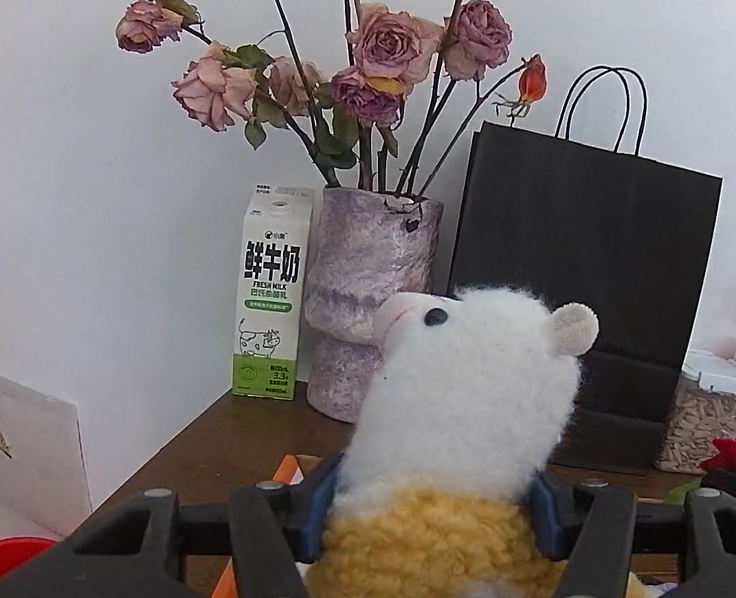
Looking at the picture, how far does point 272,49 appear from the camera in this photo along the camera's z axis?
0.581 m

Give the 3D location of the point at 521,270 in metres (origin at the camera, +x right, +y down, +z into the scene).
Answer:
(0.146, -0.028, 0.473)

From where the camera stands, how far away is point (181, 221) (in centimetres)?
65.1

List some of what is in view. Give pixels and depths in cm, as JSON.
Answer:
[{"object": "wooden table", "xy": [217, 445], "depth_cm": 45.2}, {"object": "plush sheep toy", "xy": [472, 398], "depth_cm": 11.8}]

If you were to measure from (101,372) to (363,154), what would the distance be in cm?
55.0

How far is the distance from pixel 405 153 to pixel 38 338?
683mm

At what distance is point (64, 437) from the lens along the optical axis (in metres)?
0.772

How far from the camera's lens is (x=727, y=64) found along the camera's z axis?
47.1 centimetres

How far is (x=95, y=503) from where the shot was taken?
79.1 centimetres

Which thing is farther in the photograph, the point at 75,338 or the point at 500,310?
the point at 75,338

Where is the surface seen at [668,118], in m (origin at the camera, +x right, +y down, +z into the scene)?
(0.345, -0.221, 0.504)

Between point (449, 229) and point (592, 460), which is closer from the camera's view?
point (592, 460)

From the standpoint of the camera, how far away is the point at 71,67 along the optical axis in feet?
2.129

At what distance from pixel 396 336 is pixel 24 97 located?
879 mm

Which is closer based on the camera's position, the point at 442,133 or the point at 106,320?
the point at 442,133

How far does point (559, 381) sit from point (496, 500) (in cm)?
3.5

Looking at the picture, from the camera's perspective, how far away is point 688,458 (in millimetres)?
467

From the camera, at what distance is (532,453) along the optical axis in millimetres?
115
